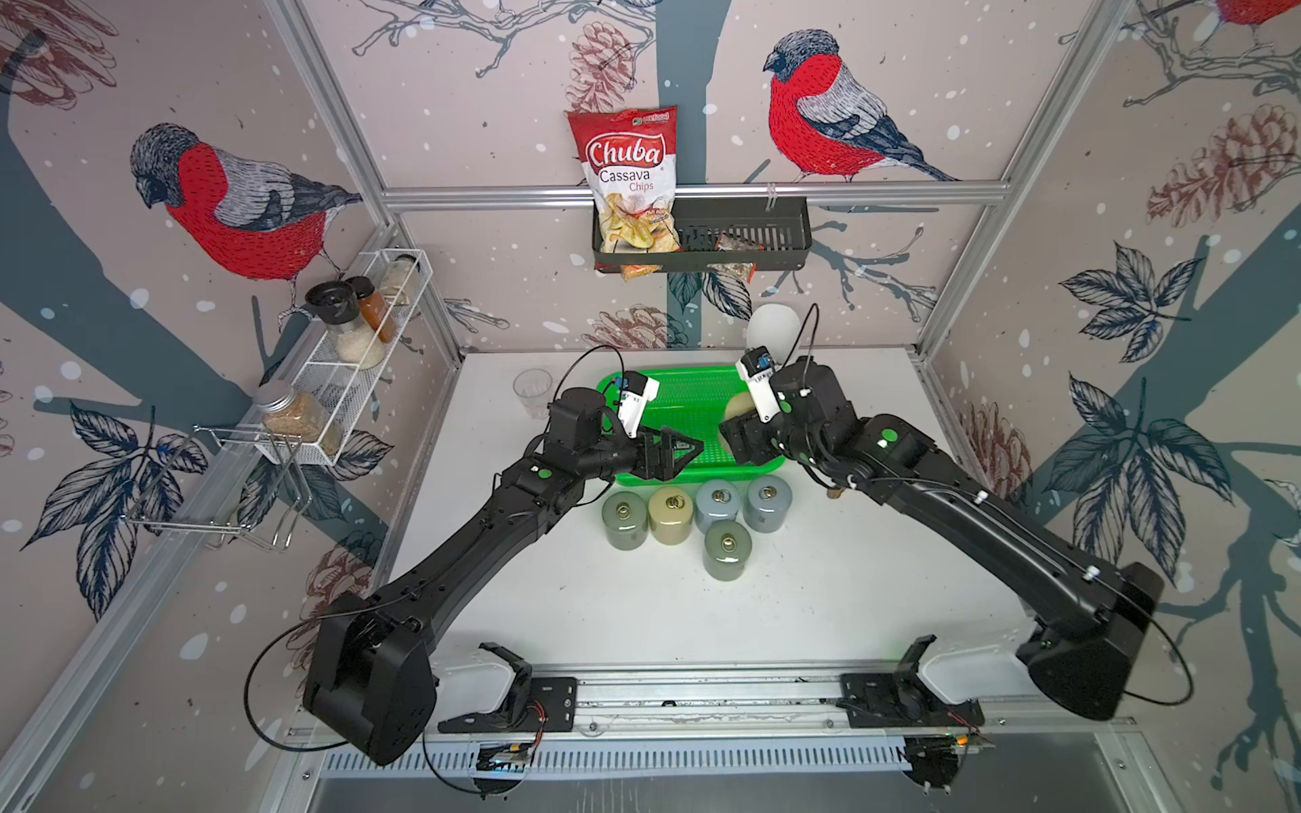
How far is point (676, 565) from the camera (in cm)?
89.3
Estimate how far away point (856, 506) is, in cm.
96.5
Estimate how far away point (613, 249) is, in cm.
88.5
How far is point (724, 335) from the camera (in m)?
1.242
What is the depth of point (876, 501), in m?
0.514
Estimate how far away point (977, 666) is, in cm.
54.6
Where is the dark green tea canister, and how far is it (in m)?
(625, 513), 0.847 m
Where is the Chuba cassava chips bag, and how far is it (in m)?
(638, 213), 0.880 m
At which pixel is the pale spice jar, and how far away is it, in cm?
(398, 283), 85.1 cm
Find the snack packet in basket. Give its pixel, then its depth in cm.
(725, 242), 92.5 cm
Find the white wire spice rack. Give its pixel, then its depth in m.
(396, 280), 0.854 m
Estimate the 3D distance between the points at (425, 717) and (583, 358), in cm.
38.5
